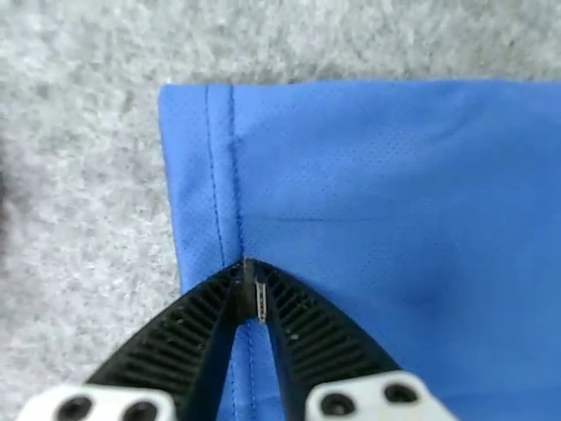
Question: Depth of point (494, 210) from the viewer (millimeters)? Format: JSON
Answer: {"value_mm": 119}

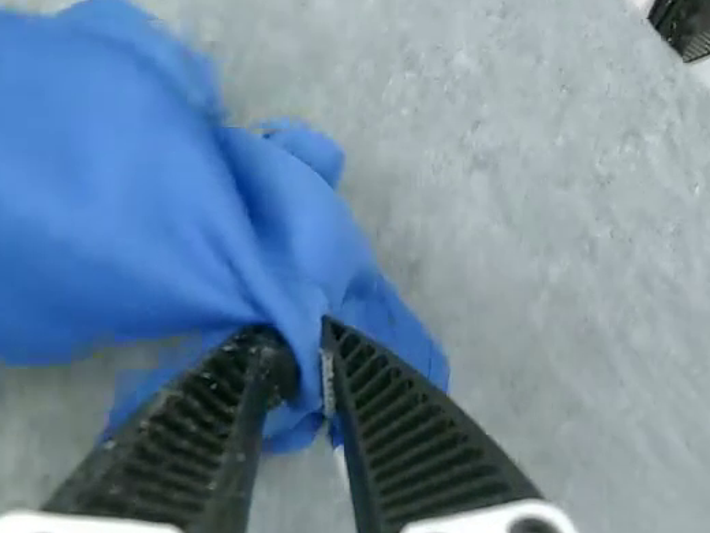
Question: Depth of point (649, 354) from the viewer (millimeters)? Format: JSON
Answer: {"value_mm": 369}

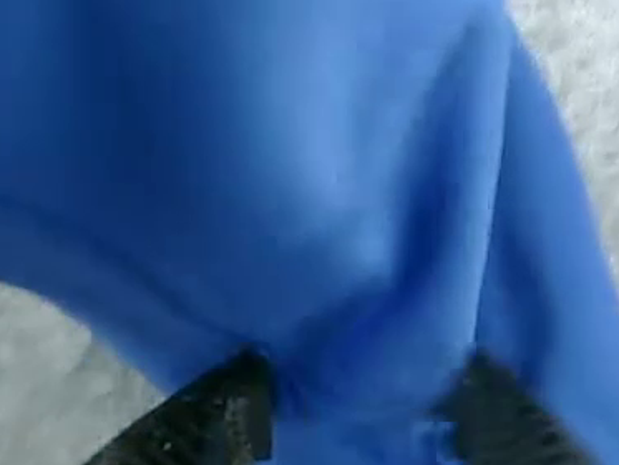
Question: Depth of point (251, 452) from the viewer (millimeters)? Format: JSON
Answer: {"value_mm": 125}

